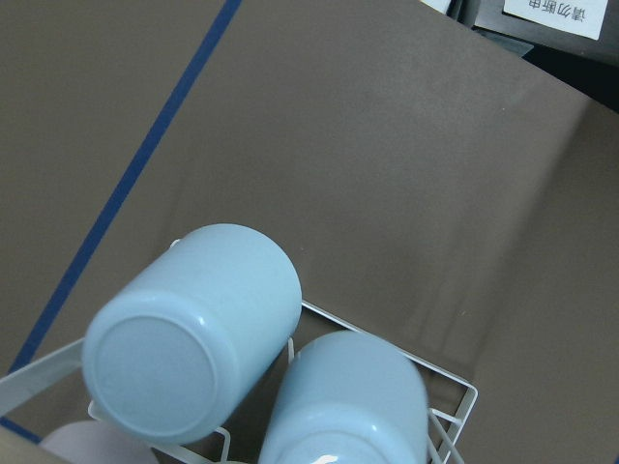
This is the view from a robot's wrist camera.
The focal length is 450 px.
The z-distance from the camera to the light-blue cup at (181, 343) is 14.9cm.
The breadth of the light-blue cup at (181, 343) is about 5.9cm.
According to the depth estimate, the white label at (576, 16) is 35.3cm from the camera.
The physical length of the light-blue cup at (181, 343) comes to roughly 9.5cm.
